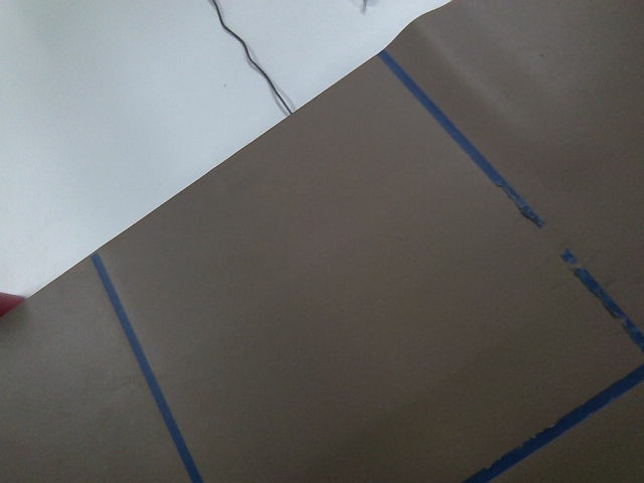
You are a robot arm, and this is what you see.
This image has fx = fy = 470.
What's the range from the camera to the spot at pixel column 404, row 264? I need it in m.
0.453 metres, roughly.
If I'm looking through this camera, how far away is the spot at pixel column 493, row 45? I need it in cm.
Depth: 49.6 centimetres.
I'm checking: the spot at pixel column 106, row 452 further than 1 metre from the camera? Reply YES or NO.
NO
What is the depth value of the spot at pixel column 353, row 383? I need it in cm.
The camera is 43.4 centimetres from the spot at pixel column 353, row 383.
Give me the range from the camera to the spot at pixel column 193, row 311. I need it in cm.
The depth is 49.0 centimetres.
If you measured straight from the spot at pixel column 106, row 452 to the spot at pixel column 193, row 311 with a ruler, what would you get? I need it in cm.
About 16.4 centimetres apart.
